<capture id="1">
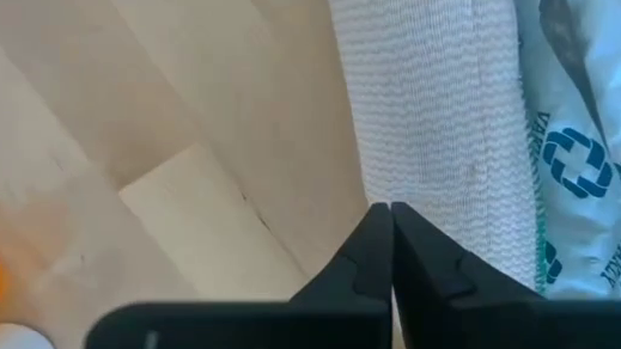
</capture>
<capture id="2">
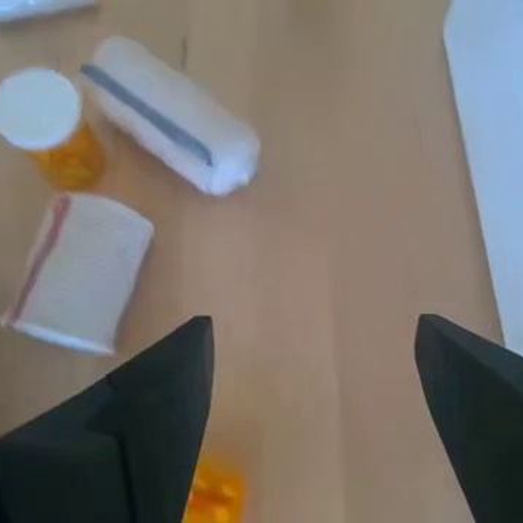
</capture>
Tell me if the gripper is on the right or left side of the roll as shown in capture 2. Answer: Right
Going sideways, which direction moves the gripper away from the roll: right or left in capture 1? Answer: Left
